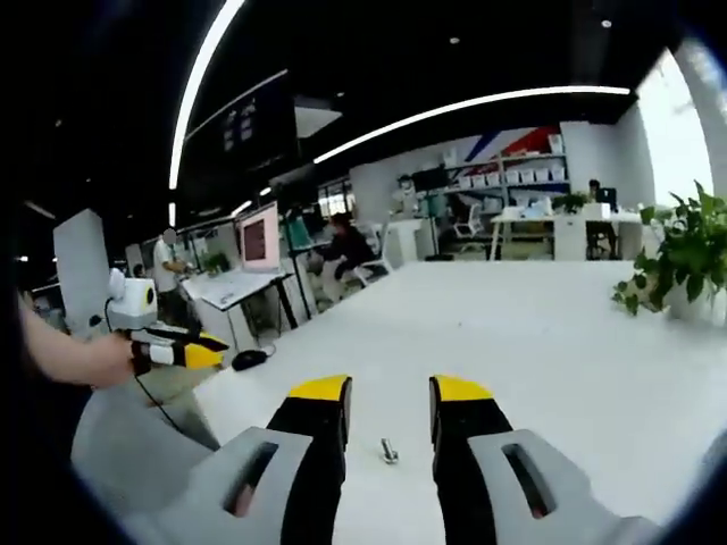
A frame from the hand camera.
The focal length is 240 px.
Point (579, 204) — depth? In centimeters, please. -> 208
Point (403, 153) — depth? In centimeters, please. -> 549
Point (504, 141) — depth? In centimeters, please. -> 412
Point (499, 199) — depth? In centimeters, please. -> 443
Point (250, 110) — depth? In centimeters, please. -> 60
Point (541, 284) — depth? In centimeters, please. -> 72
